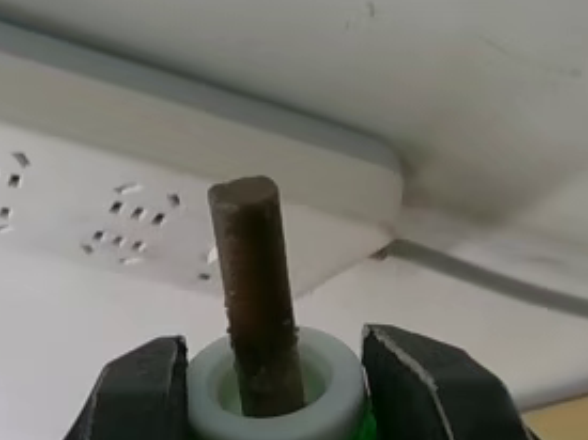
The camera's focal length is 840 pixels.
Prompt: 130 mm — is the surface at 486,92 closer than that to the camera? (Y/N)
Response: N

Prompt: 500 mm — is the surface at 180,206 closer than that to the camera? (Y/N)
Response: Y

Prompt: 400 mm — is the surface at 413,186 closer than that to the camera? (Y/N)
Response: Y

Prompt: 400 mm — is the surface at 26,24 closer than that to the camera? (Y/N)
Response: Y

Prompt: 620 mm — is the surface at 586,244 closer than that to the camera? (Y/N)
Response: Y

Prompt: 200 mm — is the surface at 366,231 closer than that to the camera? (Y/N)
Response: N

